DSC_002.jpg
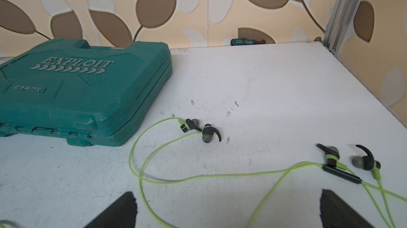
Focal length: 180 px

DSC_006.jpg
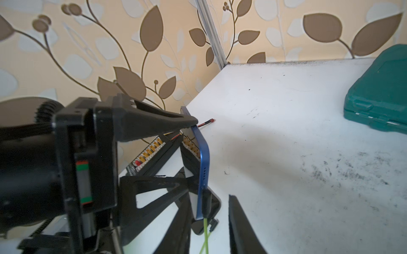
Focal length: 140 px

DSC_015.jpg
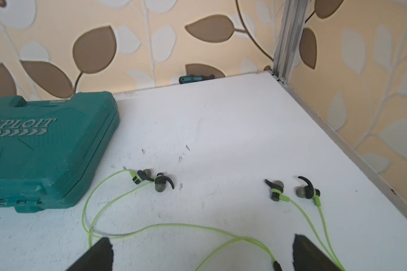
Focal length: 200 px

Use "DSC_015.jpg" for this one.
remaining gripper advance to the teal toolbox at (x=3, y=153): 16 centimeters.
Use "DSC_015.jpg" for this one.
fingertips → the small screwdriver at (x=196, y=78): 44 centimeters.
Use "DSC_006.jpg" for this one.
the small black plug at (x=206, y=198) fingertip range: 4 centimeters.
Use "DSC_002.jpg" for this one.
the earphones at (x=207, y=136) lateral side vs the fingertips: Left.
